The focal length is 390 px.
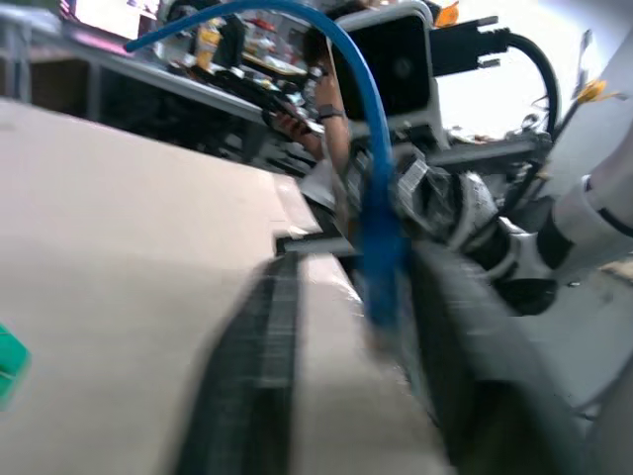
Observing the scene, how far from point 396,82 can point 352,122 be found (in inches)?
1.15

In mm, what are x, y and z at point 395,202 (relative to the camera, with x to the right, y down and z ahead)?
(21, -10, 104)

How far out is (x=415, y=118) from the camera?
203mm

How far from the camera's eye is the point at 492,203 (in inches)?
9.93

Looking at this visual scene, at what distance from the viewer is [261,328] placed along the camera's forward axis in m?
0.067

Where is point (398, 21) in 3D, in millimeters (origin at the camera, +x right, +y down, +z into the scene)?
(39, -105, 186)

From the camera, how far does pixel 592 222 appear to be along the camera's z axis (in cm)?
26.8

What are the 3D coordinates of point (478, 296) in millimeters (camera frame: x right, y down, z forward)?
(29, 10, 69)

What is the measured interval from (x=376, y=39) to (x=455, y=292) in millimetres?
163

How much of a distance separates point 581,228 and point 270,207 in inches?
14.65

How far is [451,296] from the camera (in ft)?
0.227

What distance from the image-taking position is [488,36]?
0.612 ft

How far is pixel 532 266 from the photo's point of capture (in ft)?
0.976

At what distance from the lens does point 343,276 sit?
1.471 ft

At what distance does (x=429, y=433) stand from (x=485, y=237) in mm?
145

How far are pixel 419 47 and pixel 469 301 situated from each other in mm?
162

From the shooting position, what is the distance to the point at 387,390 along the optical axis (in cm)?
30.0
